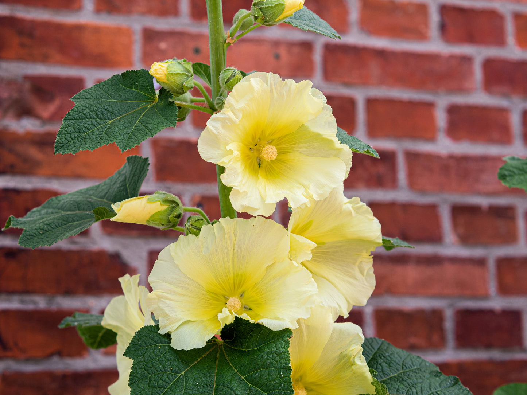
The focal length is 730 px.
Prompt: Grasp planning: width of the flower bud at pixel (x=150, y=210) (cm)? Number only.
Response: 2.2

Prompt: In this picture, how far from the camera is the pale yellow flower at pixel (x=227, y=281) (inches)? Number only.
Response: 19.8

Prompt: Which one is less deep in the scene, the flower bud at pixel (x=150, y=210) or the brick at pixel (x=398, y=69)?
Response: flower bud

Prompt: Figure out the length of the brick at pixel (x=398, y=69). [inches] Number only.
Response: 7.9

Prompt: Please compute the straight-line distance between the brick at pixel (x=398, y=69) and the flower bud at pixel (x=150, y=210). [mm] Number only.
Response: 559

